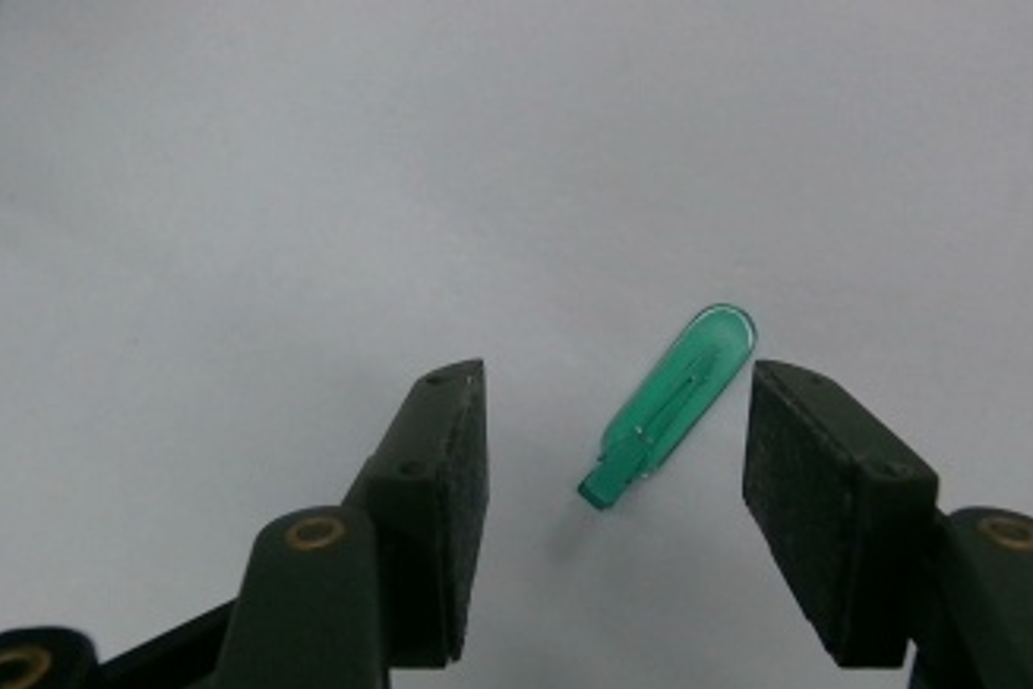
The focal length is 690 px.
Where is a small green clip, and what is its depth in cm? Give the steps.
Pixel: (696, 368)
Edges: (591, 500), (741, 312)
Span in the image = √((741 − 591)² + (500 − 312)²) = 241 px
True span ≈ 5.3 cm
Depth = focal length × true span / span in the image = 690 × 5.3 / 241 = 15.2 cm
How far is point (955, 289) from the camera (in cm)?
15.1
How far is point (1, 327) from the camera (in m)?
0.168
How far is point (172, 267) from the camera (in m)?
0.165
